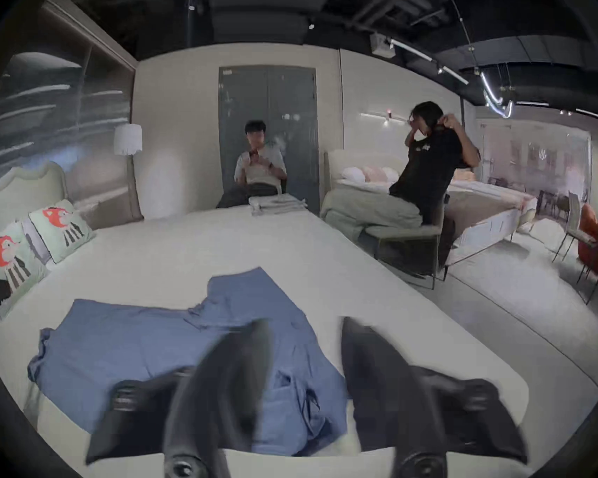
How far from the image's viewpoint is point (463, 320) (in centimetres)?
84.2

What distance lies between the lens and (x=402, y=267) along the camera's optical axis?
1.442 metres

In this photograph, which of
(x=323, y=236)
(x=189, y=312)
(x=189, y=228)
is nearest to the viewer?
(x=189, y=312)

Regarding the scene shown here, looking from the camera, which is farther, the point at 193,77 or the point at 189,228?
the point at 193,77

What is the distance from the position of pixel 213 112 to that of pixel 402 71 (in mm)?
3503

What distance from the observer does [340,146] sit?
2868 mm

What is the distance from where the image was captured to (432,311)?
0.325 m

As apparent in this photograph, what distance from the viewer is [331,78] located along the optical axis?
2420 mm

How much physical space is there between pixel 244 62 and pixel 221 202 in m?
2.325

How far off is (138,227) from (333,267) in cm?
120.6

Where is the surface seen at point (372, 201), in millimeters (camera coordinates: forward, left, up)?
(987, -383, 198)

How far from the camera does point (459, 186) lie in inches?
108.13

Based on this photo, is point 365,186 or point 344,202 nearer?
point 344,202

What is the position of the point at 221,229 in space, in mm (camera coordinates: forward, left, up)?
(838, 340, 39)

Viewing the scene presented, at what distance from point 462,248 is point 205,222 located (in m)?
1.703

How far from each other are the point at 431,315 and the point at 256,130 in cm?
189.8

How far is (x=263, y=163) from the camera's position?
5.420ft

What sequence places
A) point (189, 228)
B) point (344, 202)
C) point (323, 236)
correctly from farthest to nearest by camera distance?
point (344, 202), point (189, 228), point (323, 236)

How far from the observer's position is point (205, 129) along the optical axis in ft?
7.526

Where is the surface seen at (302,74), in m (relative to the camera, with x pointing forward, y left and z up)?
(2.316, -0.022, 2.449)

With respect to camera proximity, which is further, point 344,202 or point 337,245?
point 344,202

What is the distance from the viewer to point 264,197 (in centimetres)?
126.5

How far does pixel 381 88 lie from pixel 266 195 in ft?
9.786
